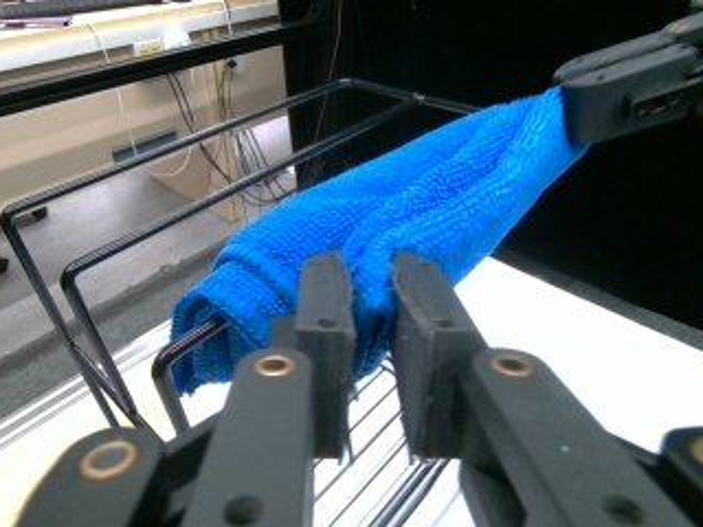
camera range to the cloth near [400, 198] ... 0.15 meters
deeper of point [455, 53] and point [7, 77] ... point [455, 53]
point [510, 117] vs point [321, 82] closest ... point [510, 117]
distance from camera to point [295, 400] ... 0.06 meters
point [381, 82] observed depth ... 1.42 meters
line length point [510, 117] to the cloth near [400, 198] ... 0.06 meters
range to point [605, 211] ... 1.23 meters
dist point [321, 82] to point [605, 211] ... 0.82 meters
